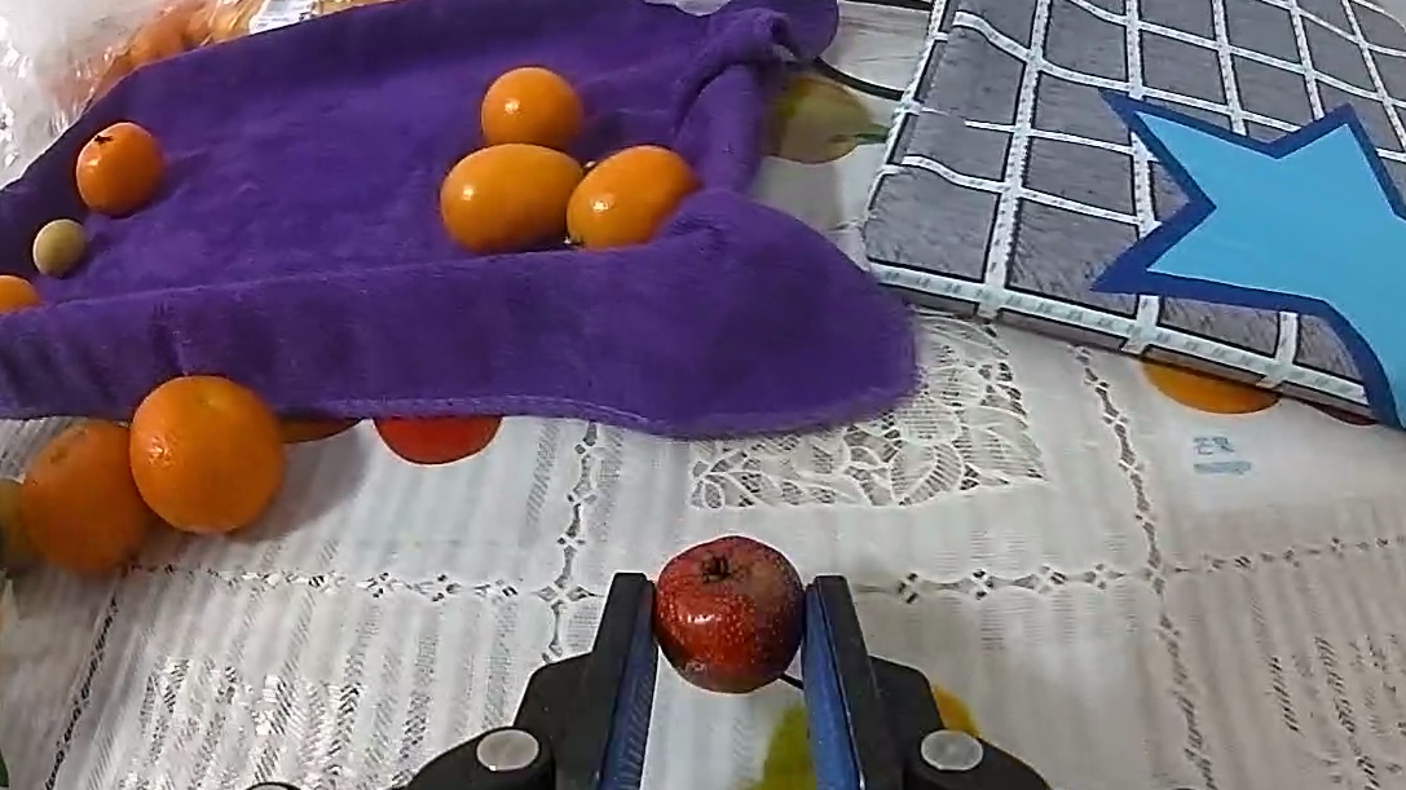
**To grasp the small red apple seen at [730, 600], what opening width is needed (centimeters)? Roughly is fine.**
Approximately 2 cm.

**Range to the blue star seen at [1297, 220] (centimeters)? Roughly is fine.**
Looks like 19 cm.

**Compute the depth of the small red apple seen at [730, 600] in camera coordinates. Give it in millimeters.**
About 105 mm.

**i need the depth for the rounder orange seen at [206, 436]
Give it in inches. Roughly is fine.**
Its depth is about 6 in.

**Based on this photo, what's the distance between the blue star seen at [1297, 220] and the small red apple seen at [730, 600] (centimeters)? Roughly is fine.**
Straight line: 21 cm.

